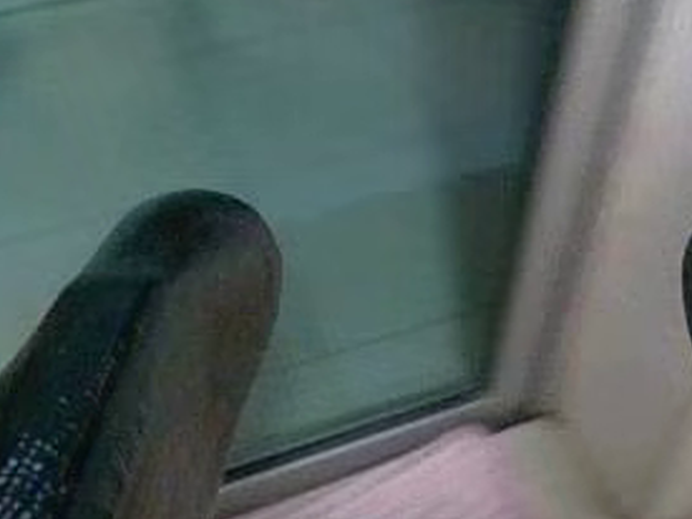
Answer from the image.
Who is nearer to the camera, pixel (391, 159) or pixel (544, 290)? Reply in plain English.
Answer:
Of pixel (391, 159) and pixel (544, 290), nearest the camera position is pixel (391, 159).
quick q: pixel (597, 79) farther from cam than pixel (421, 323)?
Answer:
Nope.
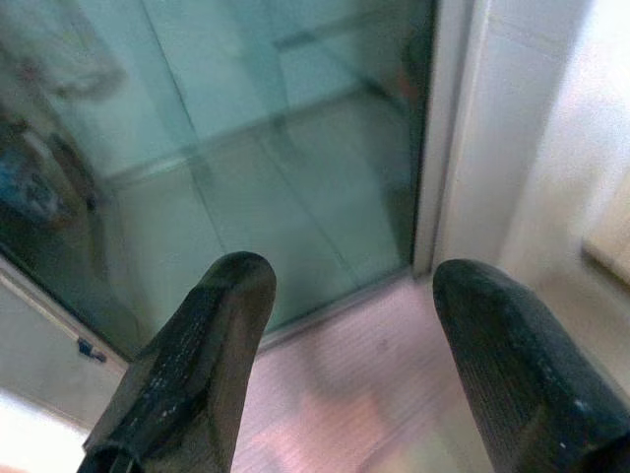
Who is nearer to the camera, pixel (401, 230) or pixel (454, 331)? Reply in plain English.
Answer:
Of pixel (401, 230) and pixel (454, 331), nearest the camera position is pixel (454, 331).
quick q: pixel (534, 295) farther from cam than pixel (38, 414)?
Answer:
Nope.
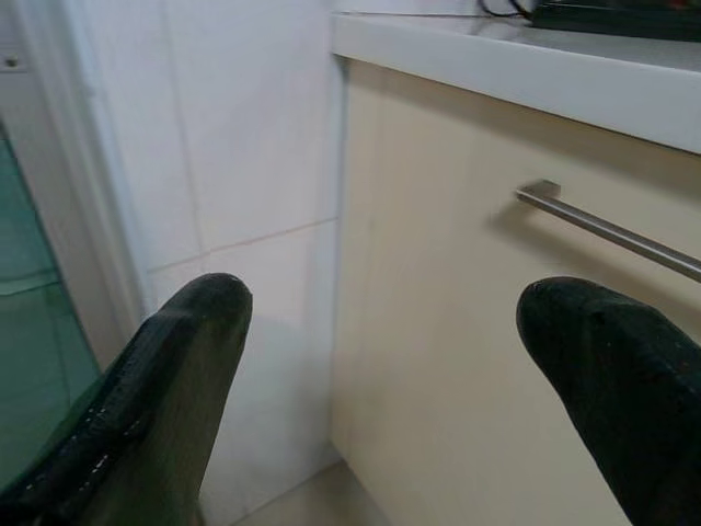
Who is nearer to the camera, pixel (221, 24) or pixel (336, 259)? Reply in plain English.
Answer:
Of pixel (221, 24) and pixel (336, 259), nearest the camera position is pixel (221, 24).
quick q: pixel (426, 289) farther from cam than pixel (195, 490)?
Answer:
Yep.
